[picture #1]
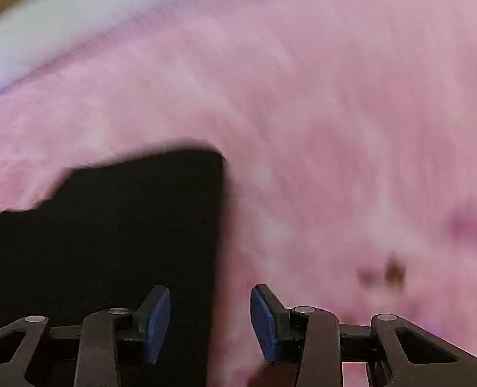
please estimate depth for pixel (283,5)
Roughly 57.4 cm.

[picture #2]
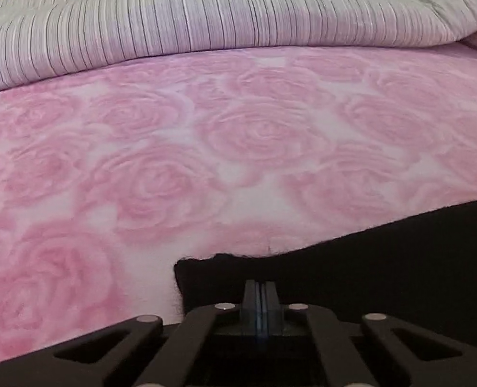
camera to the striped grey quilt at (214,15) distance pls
Roughly 54.2 cm.

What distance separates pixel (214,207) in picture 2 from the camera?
Roughly 25.6 cm.

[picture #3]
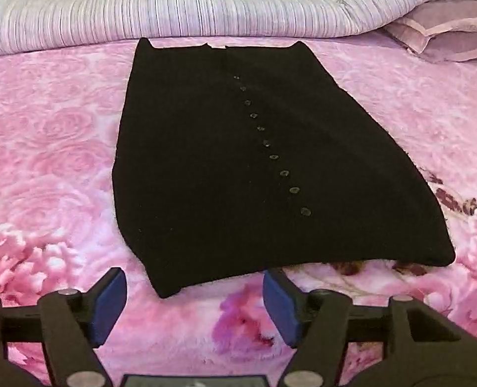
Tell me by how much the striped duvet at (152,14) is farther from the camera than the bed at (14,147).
Roughly 39.5 cm.

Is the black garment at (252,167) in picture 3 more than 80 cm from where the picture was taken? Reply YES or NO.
NO.

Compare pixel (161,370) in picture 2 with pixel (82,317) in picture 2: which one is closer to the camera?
Pixel (161,370) in picture 2.

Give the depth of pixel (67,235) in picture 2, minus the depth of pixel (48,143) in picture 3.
-26.1 cm.

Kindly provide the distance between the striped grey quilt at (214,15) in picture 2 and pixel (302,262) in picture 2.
Roughly 49.2 cm.

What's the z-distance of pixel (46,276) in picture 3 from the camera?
Roughly 30.5 cm.

